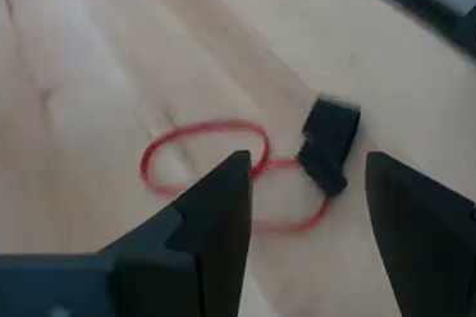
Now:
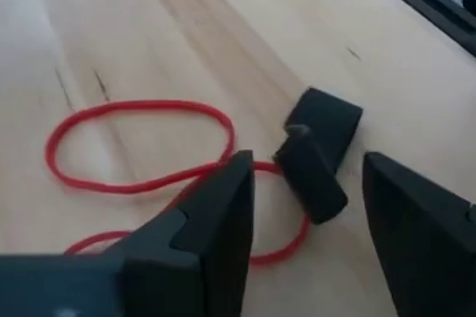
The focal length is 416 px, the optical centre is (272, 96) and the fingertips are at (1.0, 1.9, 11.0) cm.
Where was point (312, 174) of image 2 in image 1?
[323, 165]
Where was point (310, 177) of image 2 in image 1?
[321, 167]
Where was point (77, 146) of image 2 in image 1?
[161, 164]
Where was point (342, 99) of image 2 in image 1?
[344, 103]
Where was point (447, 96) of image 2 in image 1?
[433, 84]
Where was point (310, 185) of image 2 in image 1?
[320, 175]
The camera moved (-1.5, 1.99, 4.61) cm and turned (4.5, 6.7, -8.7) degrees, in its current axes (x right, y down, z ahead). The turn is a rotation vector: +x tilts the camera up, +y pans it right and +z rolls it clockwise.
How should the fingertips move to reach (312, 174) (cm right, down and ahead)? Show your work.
Same point in image 1: (323, 165)
Lens distortion: small
With the camera's turn undone = (323, 165) rotated by (-4.5, -6.7, 8.7) degrees = (261, 202)
Disparity in x = 261 − 312 = -51 px
Pixels from centre = 261 − 272 = -11 px
Depth = (focal length × move right − pixels from centre × move ahead) / disparity = (416 × (-1.5) − (-11) × 4.61) / (-51) = (-624 − (-50.71)) / (-51) = -573.29 / (-51) = 11.2 cm
Right of the camera = (x − centre x) × depth / focal length = (312 − 272) × 11.2 / 416 = 1.1 cm
Down from the camera = (y − centre y) × depth / focal length = (174 − 96) × 11.2 / 416 = 2.1 cm
Offset = (right, down, depth) − fingertips = (1.1, 2.1, 11.2) − (1.0, 1.9, 11.0) = (0.1, 0.2, 0.2) cm
If I closed now, would that point be between the fingertips? yes
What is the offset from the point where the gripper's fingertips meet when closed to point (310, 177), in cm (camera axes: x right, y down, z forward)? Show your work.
Same point in image 1: (321, 167)
Lens distortion: small
With the camera's turn undone = (321, 167) rotated by (-4.5, -6.7, 8.7) degrees = (259, 204)
Disparity in x = 259 − 310 = -51 px
Pixels from centre = 259 − 272 = -13 px
Depth = (focal length × move right − pixels from centre × move ahead) / disparity = (416 × (-1.5) − (-13) × 4.61) / (-51) = (-624 − (-59.93)) / (-51) = -564.07 / (-51) = 11.1 cm
Right of the camera = (x − centre x) × depth / focal length = (310 − 272) × 11.1 / 416 = 1.0 cm
Down from the camera = (y − centre y) × depth / focal length = (177 − 96) × 11.1 / 416 = 2.2 cm
Offset = (right, down, depth) − fingertips = (1.0, 2.2, 11.1) − (1.0, 1.9, 11.0) = (0.0, 0.3, 0.1) cm
If I closed now, would that point be between the fingertips? yes
